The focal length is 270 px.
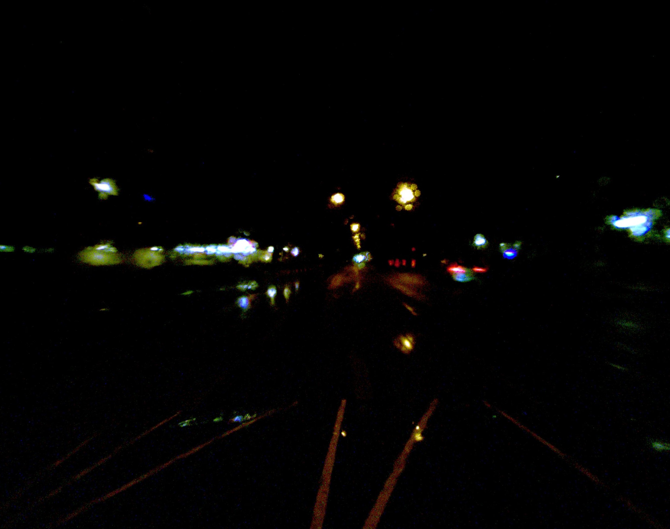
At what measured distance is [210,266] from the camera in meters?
30.5

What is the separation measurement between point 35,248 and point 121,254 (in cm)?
639

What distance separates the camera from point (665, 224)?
101ft

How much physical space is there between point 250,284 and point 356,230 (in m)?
46.7

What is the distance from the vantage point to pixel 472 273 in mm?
14008

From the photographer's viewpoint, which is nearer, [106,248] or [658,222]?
[106,248]

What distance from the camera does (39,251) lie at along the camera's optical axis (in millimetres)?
24588

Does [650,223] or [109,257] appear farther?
[650,223]

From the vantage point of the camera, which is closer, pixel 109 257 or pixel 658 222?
pixel 109 257

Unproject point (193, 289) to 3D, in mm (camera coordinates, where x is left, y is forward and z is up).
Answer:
(8726, 17355, -1565)

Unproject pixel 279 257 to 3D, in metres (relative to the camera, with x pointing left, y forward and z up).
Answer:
(6.59, 33.41, 0.83)

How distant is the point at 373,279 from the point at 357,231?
39.6 m

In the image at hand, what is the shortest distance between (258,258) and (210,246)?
6.31 meters

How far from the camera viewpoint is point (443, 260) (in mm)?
47790

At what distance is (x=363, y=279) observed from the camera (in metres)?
25.1

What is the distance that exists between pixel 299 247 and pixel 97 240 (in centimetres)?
2190

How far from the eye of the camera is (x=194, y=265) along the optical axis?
35.8 meters

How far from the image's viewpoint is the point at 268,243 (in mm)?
37026

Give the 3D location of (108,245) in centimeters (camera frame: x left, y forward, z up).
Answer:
(2173, 2724, 186)

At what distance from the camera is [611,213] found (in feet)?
108

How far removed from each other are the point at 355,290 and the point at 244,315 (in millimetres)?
8393
